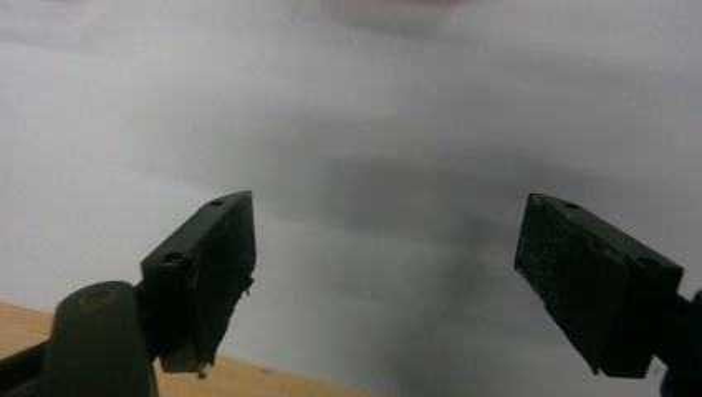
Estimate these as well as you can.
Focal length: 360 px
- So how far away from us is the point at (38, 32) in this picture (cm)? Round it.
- It's roughly 14 cm from the lens.
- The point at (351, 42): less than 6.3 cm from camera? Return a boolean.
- False
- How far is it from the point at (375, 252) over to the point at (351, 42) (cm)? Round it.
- Best guess: 7 cm.
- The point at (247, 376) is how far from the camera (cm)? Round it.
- The camera is 14 cm from the point at (247, 376).
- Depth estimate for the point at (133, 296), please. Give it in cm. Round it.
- The camera is 6 cm from the point at (133, 296).
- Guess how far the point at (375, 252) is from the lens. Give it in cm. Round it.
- The depth is 13 cm.
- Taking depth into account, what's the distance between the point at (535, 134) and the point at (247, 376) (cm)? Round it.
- 14 cm or so.
